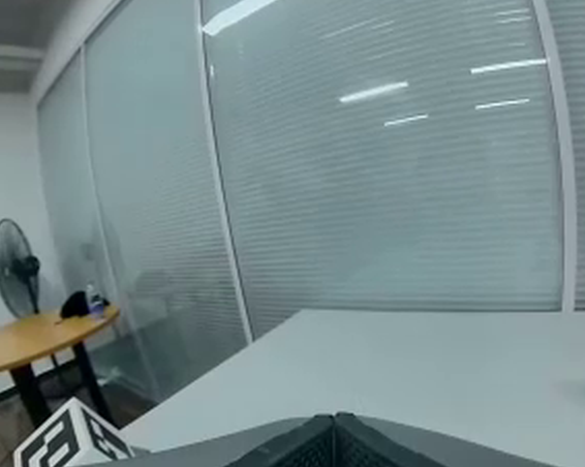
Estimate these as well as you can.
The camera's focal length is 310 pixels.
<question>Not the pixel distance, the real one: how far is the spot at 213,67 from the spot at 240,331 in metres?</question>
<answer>1.05 m</answer>
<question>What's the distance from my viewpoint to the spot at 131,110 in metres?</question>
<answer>1.45 m</answer>
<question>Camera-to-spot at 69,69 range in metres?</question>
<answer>1.84 m</answer>
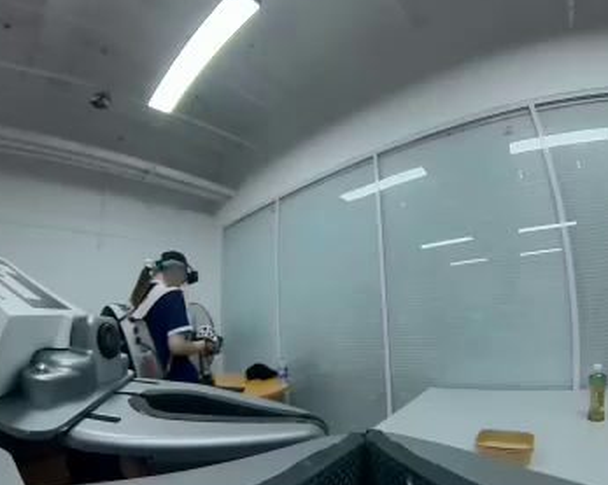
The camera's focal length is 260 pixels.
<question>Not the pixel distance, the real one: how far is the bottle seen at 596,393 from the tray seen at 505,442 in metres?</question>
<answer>0.42 m</answer>
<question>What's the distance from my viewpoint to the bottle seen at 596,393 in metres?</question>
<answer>0.45 m</answer>
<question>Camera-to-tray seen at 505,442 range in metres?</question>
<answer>0.47 m</answer>
